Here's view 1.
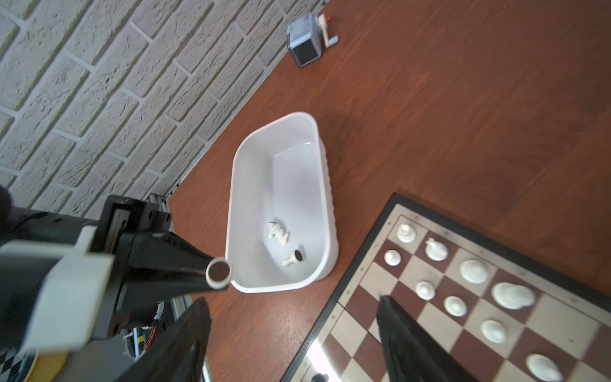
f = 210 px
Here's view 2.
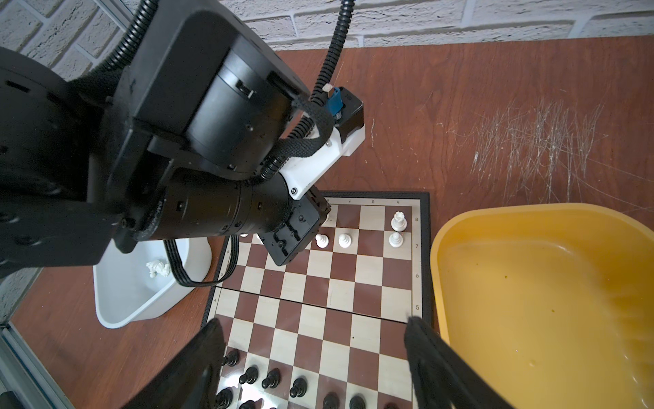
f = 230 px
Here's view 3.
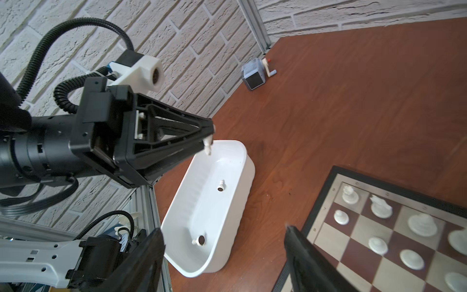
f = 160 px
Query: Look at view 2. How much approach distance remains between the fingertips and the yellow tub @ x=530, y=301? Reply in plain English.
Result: The yellow tub @ x=530, y=301: 99 mm.
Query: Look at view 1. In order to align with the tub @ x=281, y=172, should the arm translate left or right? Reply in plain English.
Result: Confirmed: left.
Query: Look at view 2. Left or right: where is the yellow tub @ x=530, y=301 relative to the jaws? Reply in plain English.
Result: That's right.
